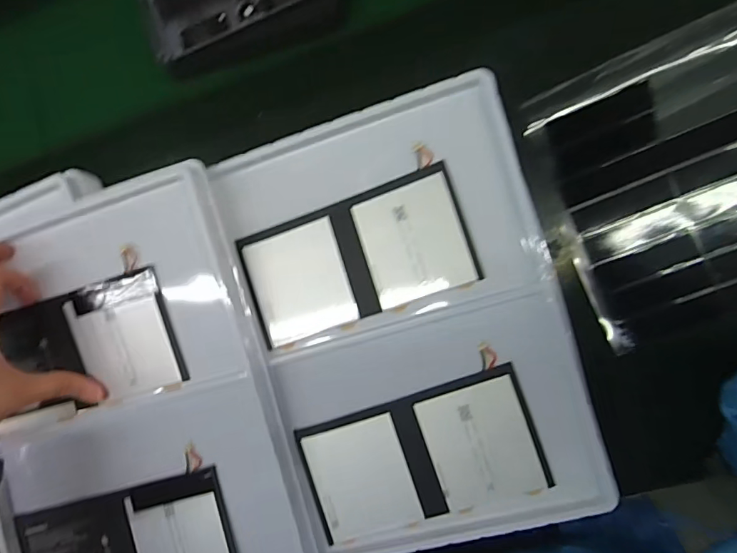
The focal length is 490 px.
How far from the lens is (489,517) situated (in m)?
0.34

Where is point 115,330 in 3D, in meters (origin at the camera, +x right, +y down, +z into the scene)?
(-0.193, 0.041, 0.375)

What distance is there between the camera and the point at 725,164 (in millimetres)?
326

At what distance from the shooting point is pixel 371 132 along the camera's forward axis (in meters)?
0.37

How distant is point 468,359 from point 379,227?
0.388ft

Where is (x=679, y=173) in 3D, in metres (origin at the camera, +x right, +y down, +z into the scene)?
(0.216, -0.071, 0.334)

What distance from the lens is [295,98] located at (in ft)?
1.48

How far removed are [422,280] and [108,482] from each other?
291 millimetres

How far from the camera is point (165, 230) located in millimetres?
365

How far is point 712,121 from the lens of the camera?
1.056ft

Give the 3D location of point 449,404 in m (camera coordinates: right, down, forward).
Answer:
(0.060, 0.095, 0.353)

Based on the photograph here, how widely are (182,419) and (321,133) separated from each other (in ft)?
0.79

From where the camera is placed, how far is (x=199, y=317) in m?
0.36

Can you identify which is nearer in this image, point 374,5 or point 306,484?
point 306,484

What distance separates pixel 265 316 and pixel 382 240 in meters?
0.11

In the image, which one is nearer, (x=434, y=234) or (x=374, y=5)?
(x=434, y=234)

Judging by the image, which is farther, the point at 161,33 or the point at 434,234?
the point at 161,33

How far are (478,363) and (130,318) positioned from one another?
26.4 centimetres

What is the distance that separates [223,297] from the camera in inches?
14.03

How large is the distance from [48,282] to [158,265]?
0.304 feet

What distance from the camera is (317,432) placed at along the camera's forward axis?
37.3 centimetres
